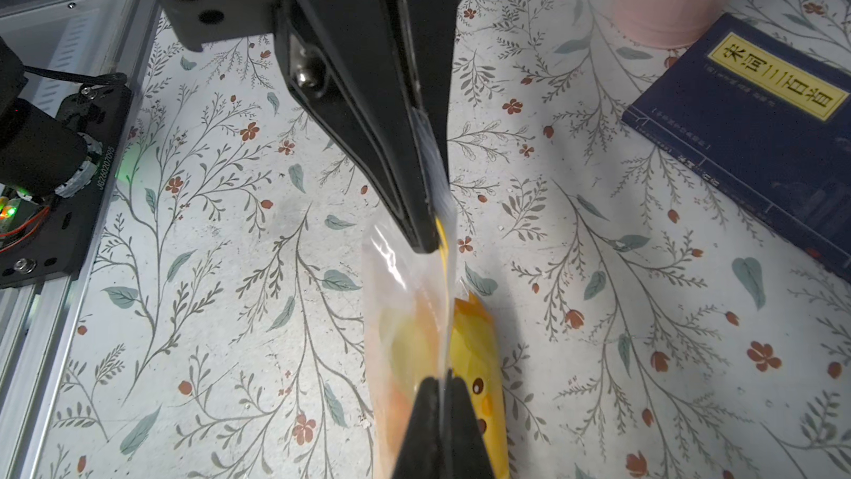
What's the left-right separation from the fingertips to the blue book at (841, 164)? right 10.4 inches
How far back from the lens is the blue book? 9.4 inches
